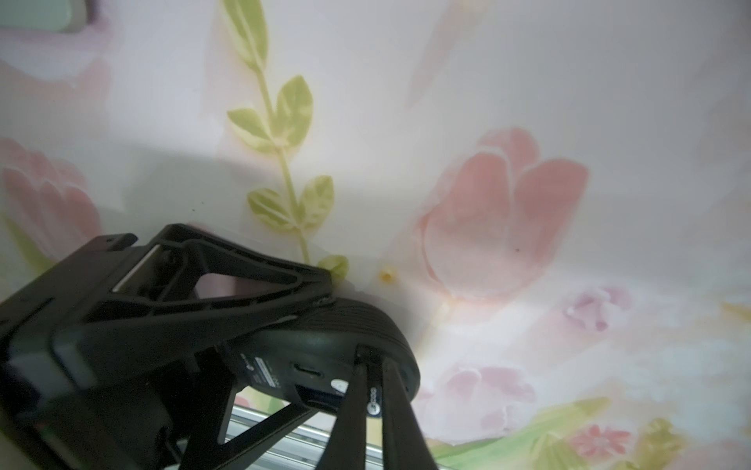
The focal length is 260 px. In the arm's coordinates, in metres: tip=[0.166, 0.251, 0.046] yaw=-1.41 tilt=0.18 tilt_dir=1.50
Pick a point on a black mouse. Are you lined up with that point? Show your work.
Black mouse: pixel (325, 337)
Spot straight below the gripper: (386, 307)
Offset right in the image: about -0.020 m
Offset up in the image: about 0.009 m, ignoring height (the point only appears below the landing spot because of the viewpoint)
Image right, in the arm's axes = (cos(yaw), sin(yaw)) = (cos(-1.41), sin(-1.41)) = (0.160, -0.987)
Image up, in the arm's axes = (-sin(yaw), cos(yaw)) = (0.987, 0.160)
Move = offset right * image right + offset up * image up = -0.020 * (0.160, -0.987) + 0.009 * (0.987, 0.160) = (0.006, 0.021) m
Goal = tip + move = (0.166, 0.251) + (0.006, 0.021) = (0.172, 0.272) m
Length of the move = sqrt(0.006^2 + 0.021^2) = 0.022 m
Lined up (within 0.02 m)? 0.022 >= 0.02, so no
